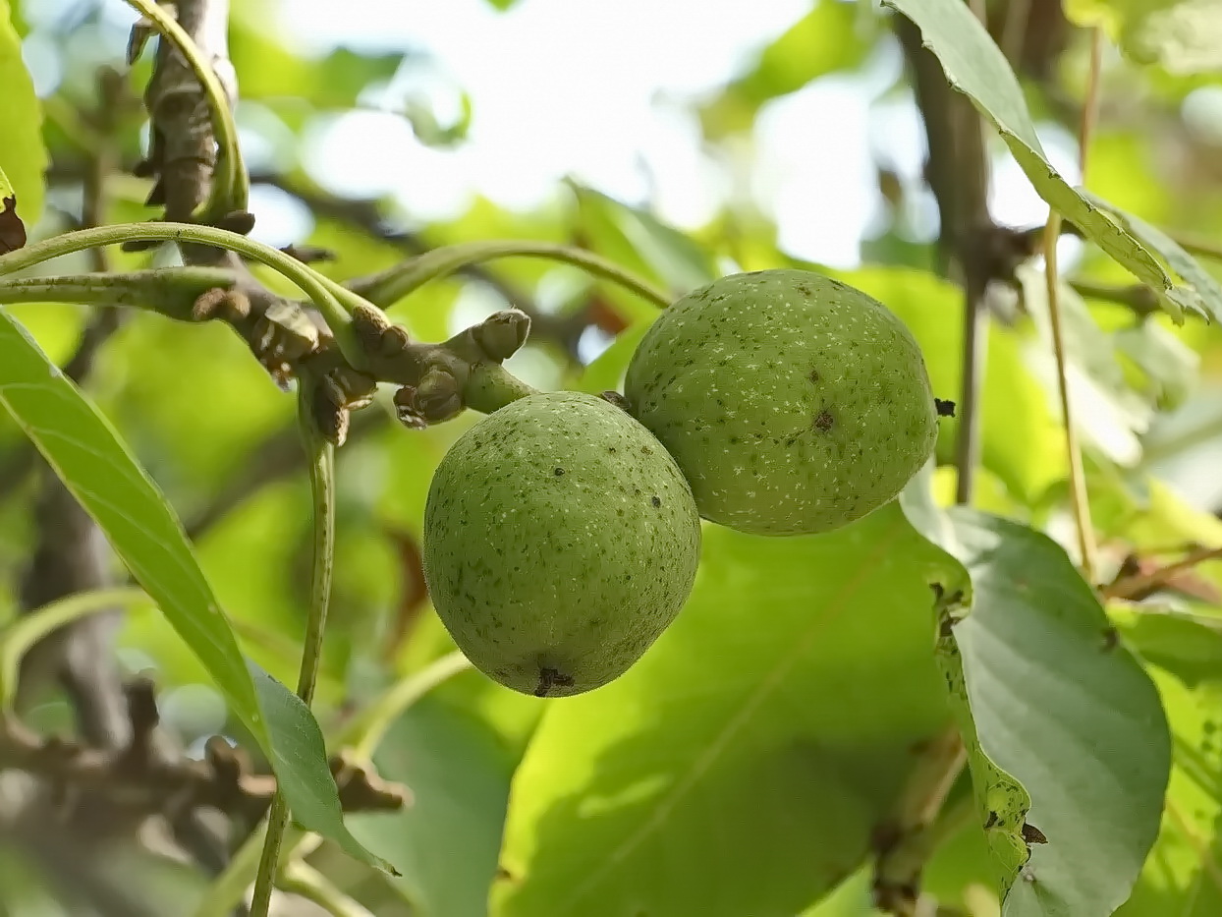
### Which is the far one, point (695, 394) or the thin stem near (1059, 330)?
When point (695, 394) and the thin stem near (1059, 330) are compared by camera distance, the farther is the thin stem near (1059, 330).

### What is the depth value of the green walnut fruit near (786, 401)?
The green walnut fruit near (786, 401) has a depth from the camera of 30.0 centimetres.

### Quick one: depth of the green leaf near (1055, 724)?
The depth of the green leaf near (1055, 724) is 33.0 centimetres.

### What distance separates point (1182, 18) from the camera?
The distance from the camera to point (1182, 18) is 40.3 centimetres.

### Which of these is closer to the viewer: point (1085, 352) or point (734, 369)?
When point (1085, 352) and point (734, 369) are compared by distance to the camera, the closer is point (734, 369).

